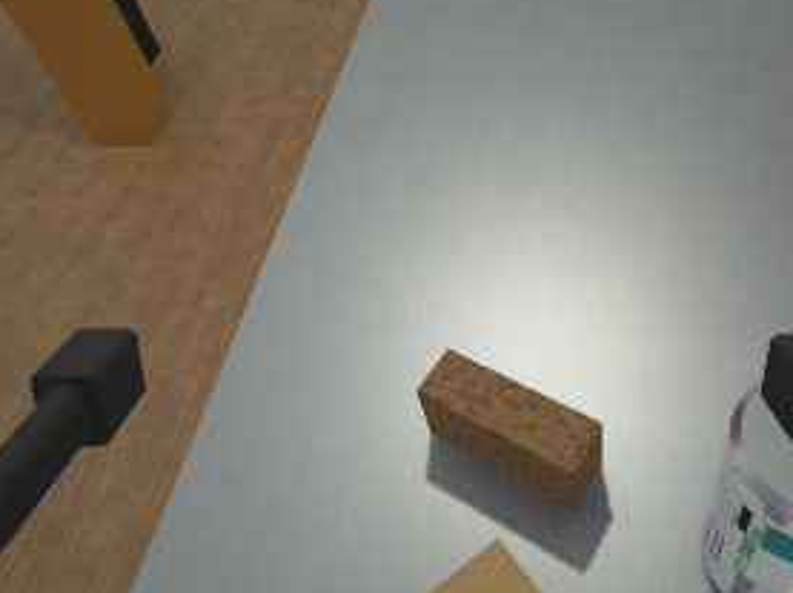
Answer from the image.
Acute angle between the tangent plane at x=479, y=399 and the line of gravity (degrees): 90°
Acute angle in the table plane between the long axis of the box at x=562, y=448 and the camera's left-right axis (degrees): 36°
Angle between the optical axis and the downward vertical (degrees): 40°
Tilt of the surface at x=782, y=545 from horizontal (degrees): 90°
